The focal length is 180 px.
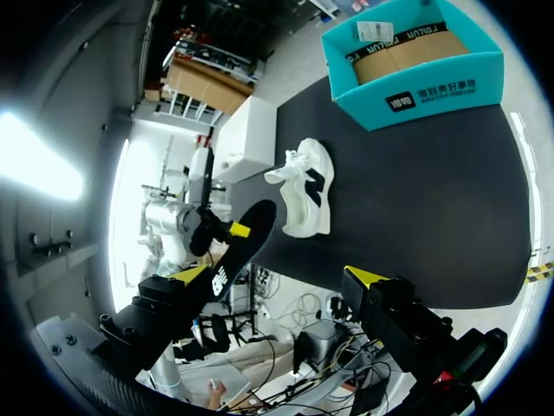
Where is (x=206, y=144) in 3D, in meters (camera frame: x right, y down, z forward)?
(-2.202, -1.836, 5.098)

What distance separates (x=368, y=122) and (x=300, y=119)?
32.3 cm

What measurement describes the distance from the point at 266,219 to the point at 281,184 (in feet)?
0.952

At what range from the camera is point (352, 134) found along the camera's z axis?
1.462ft

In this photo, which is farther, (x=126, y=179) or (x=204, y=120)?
(x=204, y=120)

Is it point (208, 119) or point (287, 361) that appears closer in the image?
point (287, 361)

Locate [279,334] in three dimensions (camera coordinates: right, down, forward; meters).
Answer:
(0.007, 1.406, 1.615)

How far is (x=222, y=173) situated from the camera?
84.3cm

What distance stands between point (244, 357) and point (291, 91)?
2.866 m

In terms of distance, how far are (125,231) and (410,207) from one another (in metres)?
5.361

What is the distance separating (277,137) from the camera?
2.418 feet

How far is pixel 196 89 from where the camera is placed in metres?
2.882

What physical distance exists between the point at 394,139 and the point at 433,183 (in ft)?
0.457

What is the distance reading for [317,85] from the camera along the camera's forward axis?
578 millimetres

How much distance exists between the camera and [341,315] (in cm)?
98.5

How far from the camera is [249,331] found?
2.053m

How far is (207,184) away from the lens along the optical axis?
172.9 cm

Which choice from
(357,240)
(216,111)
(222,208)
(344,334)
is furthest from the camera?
(216,111)

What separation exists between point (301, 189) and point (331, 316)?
1041mm

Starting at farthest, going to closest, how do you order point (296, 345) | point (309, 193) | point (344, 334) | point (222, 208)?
point (222, 208)
point (344, 334)
point (296, 345)
point (309, 193)

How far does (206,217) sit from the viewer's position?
1.306 feet

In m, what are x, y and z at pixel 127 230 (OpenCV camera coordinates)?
(-3.921, 0.667, 3.541)

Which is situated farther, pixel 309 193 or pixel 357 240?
pixel 309 193
